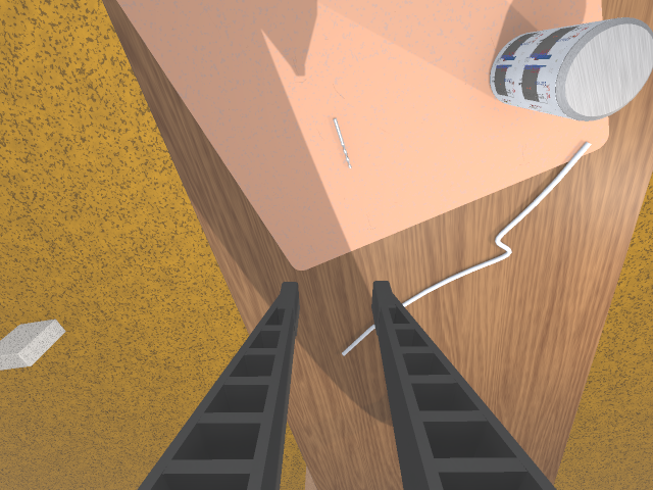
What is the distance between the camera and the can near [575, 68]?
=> About 224 mm from the camera.
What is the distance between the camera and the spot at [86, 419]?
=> About 2060 mm from the camera.
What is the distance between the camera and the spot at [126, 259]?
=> About 1433 mm from the camera.
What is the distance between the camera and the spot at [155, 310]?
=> About 1582 mm from the camera.
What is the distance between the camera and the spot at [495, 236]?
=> About 430 mm from the camera.
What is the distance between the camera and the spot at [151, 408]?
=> About 1991 mm from the camera.
